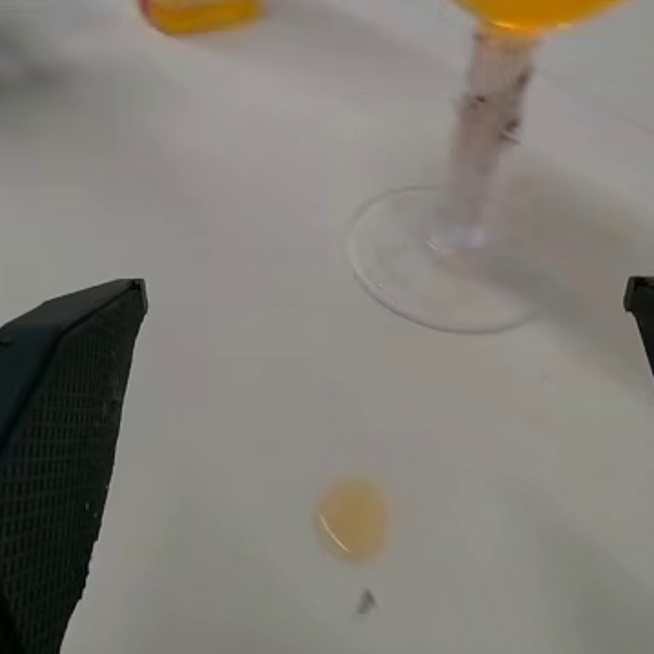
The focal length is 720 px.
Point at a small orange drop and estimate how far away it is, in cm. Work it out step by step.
Location: (352, 518)
Endpoints: (352, 480), (352, 560)
Span in pixels = 560 − 480 = 80 px
Real span ≈ 1.9 cm
Distance from the camera = focal length × real span / span in pixels = 720 × 1.9 / 80 = 17.1 cm
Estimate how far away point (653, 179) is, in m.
0.284
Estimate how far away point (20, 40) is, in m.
0.329
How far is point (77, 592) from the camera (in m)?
0.077
